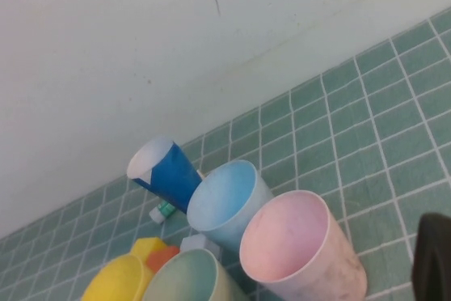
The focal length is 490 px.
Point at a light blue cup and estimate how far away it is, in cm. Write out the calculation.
Location: (232, 193)
Opposite edges: (207, 236), (252, 164)
Apparent size = sqrt((252 - 207)^2 + (236 - 164)^2) = 85 px
Real size ≈ 7.1 cm
Distance from the camera = focal length * real size / apparent size = 490 * 7.1 / 85 = 40.9 cm
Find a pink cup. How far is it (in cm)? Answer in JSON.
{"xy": [297, 252], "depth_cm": 37.9}
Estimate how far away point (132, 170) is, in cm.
44.9
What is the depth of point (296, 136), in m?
0.53
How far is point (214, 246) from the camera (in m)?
0.48
